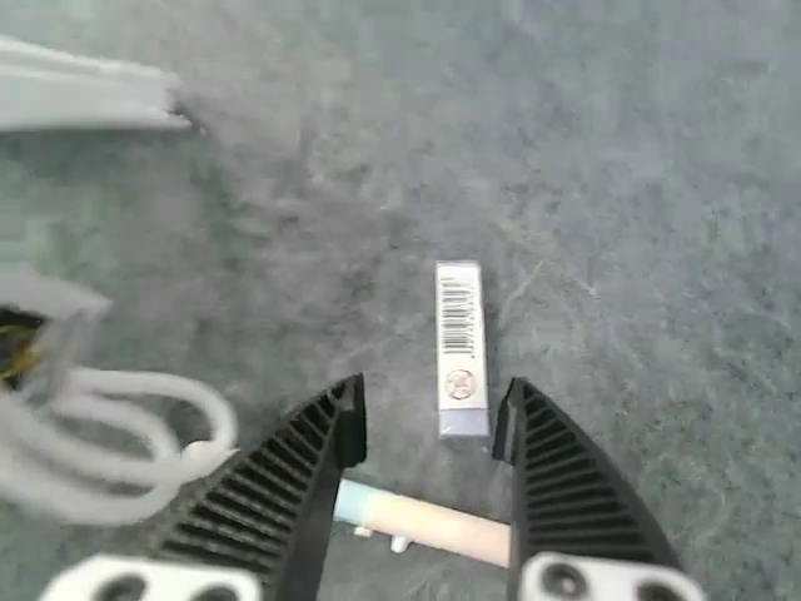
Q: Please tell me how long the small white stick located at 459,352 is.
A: around 64 millimetres
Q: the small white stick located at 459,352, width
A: around 17 millimetres
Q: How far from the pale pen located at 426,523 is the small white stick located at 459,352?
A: around 58 millimetres
